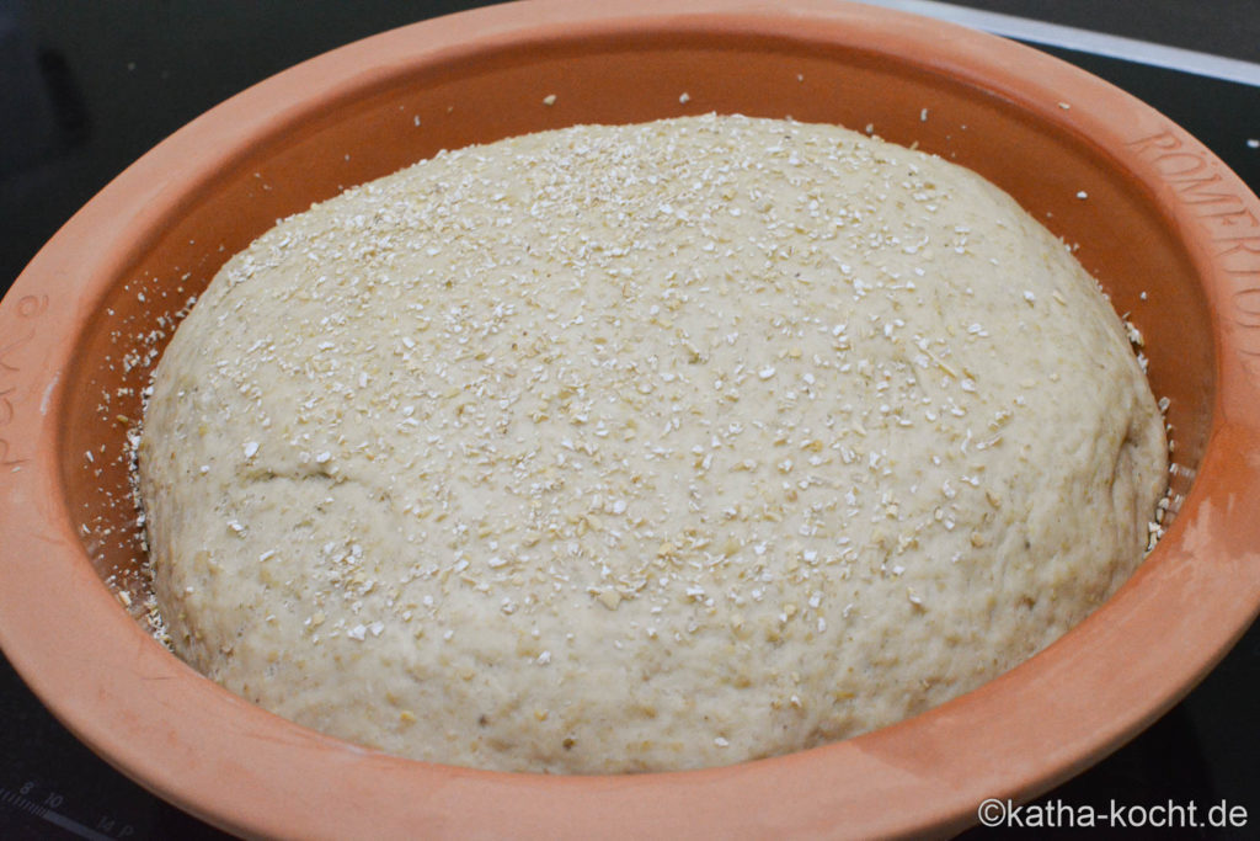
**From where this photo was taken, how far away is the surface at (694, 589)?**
It's 34.7 cm away.

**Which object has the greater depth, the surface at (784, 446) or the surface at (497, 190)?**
The surface at (497, 190) is the farther one.

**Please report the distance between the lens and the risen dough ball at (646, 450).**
36.5 cm, roughly.

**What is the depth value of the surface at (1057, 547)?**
The camera is 36.5 cm from the surface at (1057, 547).

